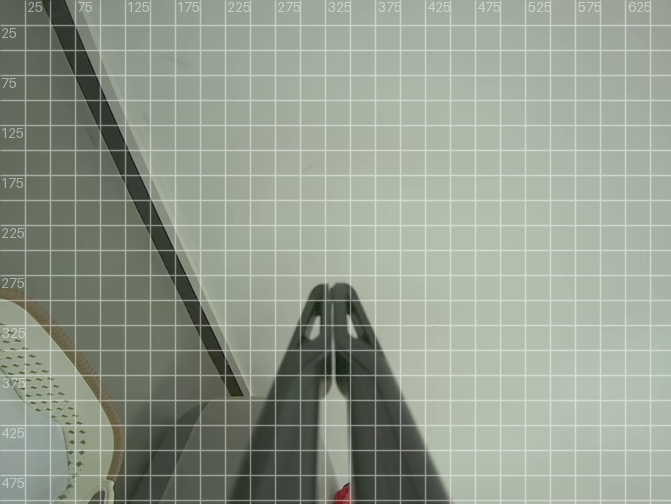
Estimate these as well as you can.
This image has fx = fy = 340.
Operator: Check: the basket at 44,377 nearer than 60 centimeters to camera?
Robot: Yes.
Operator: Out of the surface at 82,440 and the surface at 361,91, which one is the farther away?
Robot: The surface at 361,91.
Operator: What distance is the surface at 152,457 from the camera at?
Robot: 66.2 centimeters.
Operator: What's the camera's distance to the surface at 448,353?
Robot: 85.2 centimeters.
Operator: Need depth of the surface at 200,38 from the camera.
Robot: 54.7 centimeters.
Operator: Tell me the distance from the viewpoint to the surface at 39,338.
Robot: 35.5 centimeters.
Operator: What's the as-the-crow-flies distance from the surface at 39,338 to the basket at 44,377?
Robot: 7.0 centimeters.
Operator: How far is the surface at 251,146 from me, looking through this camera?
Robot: 63.0 centimeters.
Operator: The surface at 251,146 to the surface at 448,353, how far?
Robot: 66.2 centimeters.
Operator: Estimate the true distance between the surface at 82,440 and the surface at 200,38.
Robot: 61.6 centimeters.
